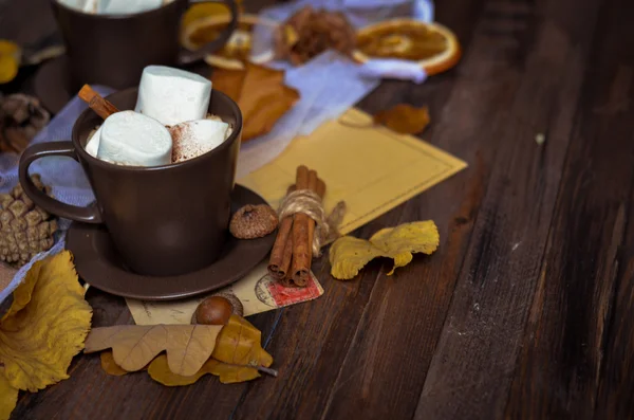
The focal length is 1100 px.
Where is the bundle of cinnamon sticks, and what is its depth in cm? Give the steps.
Location: (296, 236)
Endpoints: (285, 285), (310, 170)
Apparent size = sqrt((310 - 285)^2 + (285 - 170)^2) = 118 px
True size ≈ 5.5 cm
Depth = focal length * true size / apparent size = 1100 * 5.5 / 118 = 51.3 cm
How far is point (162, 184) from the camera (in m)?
0.47
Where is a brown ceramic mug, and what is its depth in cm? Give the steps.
Location: (152, 196)
Endpoints: (19, 170), (228, 211)
Apparent size = sqrt((228 - 19)^2 + (211 - 170)^2) = 213 px
True size ≈ 9.5 cm
Depth = focal length * true size / apparent size = 1100 * 9.5 / 213 = 49.1 cm
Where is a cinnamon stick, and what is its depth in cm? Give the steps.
Location: (301, 236)
Endpoints: (300, 285), (302, 165)
Apparent size = sqrt((302 - 300)^2 + (285 - 165)^2) = 120 px
True size ≈ 5.6 cm
Depth = focal length * true size / apparent size = 1100 * 5.6 / 120 = 51.3 cm
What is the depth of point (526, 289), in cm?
52.0
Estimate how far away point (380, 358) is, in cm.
48.5
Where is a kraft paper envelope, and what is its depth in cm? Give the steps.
Location: (347, 178)
Endpoints: (144, 324), (413, 137)
Apparent size = sqrt((413 - 144)^2 + (324 - 137)^2) = 328 px
True size ≈ 17.8 cm
Depth = focal length * true size / apparent size = 1100 * 17.8 / 328 = 59.7 cm
